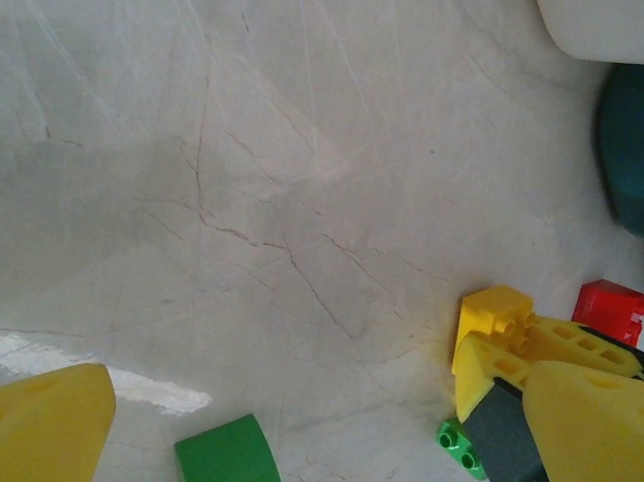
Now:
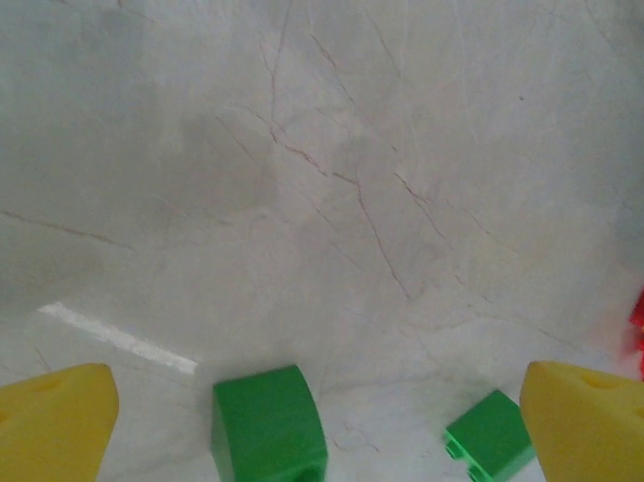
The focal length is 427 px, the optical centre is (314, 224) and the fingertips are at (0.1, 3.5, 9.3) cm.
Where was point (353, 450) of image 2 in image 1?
[319, 481]
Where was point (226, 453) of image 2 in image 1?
out of view
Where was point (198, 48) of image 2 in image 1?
[125, 159]
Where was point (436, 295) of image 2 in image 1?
[378, 331]
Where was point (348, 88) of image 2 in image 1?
[267, 169]
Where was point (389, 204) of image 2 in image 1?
[320, 260]
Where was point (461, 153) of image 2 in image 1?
[382, 206]
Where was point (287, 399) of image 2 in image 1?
[245, 448]
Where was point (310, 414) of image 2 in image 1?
[267, 459]
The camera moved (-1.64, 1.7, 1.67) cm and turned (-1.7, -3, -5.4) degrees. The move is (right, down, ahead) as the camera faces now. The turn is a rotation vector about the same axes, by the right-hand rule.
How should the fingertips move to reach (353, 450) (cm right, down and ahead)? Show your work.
Match in image 1: (319, 481)
Lens distortion: small
Without the rotation = (319, 481) rotated by (1.7, 3, 5.4) degrees = (318, 465)
Parallax in x = 318 − 353 = -35 px
Pixels from centre = 318 − 314 = 4 px
Depth = (focal length × move right − pixels from centre × move ahead) / parallax = (427 × (-1.64) − 4 × 1.67) / (-35) = (-700.28 − 6.68) / (-35) = -706.96 / (-35) = 20.2 cm
Right of the camera = (x − centre x) × depth / focal length = (353 − 314) × 20.2 / 427 = 1.8 cm
Down from the camera = (y − centre y) × depth / focal length = (450 − 224) × 20.2 / 427 = 10.7 cm
From the fingertips = (right, down, depth) − fingertips = (1.8, 10.7, 20.2) − (0.1, 3.5, 9.3) = (1.7, 7.2, 10.9) cm
Between the fingers? no
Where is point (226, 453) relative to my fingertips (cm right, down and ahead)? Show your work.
Match in image 1: out of view, so can't triangulate
Estimated depth ≈ 13.4 cm
Right of the camera = (x − centre x) × depth / focal length = (226 − 314) × 13.4 / 427 = -2.8 cm
Down from the camera = (y − centre y) × depth / focal length = (453 − 224) × 13.4 / 427 = 7.2 cm
From the fingertips = (right, down, depth) − fingertips = (-2.8, 7.2, 13.4) − (0.1, 3.5, 9.3) = (-2.9, 3.7, 4.1) cm
Between the fingers? no
